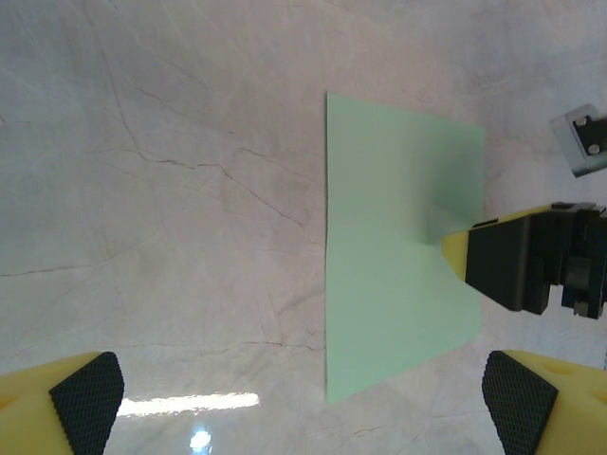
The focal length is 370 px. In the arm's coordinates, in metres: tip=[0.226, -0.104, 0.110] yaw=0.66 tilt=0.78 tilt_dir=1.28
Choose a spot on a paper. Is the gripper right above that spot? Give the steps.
Paper: pixel (408, 170)
Going straight down, the gripper lands at: (166, 303)
Offset right in the image: about 0.172 m
Offset up in the image: about 0.072 m
Image right, in the arm's axes = (cos(yaw), sin(yaw)) = (cos(0.66), sin(0.66)) = (0.790, 0.613)
Image up, in the arm's axes = (-sin(yaw), cos(yaw)) = (-0.613, 0.790)
Move = offset right * image right + offset up * image up = 0.172 * (0.790, 0.613) + 0.072 * (-0.613, 0.790) = (0.092, 0.162) m
Goal = tip + move = (0.226, -0.104) + (0.092, 0.162) = (0.318, 0.058) m
Length of the move = sqrt(0.092^2 + 0.162^2) = 0.186 m
Lined up (within 0.02 m)? 0.186 >= 0.02, so no
